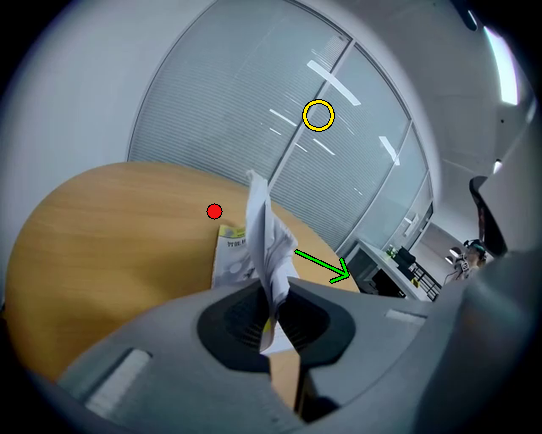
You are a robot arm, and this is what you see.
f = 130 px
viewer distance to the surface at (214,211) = 36.4 cm
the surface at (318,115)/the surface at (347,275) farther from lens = the surface at (318,115)
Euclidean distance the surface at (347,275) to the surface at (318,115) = 99.4 cm
